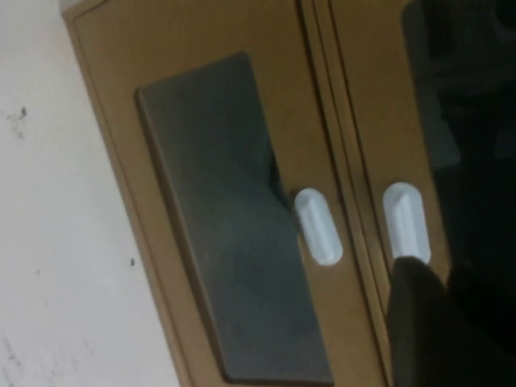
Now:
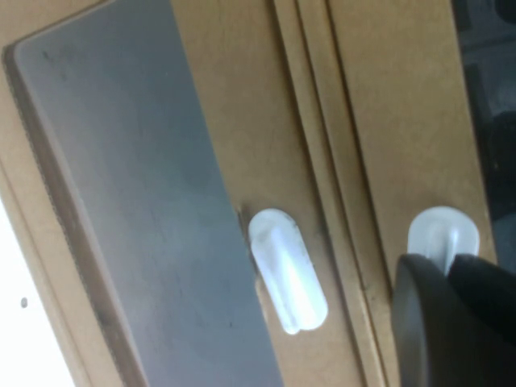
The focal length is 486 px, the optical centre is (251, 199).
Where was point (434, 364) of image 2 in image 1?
on the gripper
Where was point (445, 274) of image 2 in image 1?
on the gripper
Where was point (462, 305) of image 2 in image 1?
on the gripper
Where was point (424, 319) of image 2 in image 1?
on the gripper
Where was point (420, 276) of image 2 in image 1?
on the gripper
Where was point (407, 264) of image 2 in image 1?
on the gripper
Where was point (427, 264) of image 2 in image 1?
on the gripper
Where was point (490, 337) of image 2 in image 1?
on the gripper
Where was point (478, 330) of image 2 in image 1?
on the gripper
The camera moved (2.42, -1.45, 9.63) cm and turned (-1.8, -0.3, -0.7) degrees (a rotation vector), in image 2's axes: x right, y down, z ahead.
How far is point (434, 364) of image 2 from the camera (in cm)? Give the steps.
Match in image 1: it moves with the camera, so can't triangulate
Estimated depth ≈ 7.1 cm
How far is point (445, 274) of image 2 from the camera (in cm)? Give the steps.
Match in image 1: it moves with the camera, so can't triangulate
Estimated depth ≈ 10.6 cm
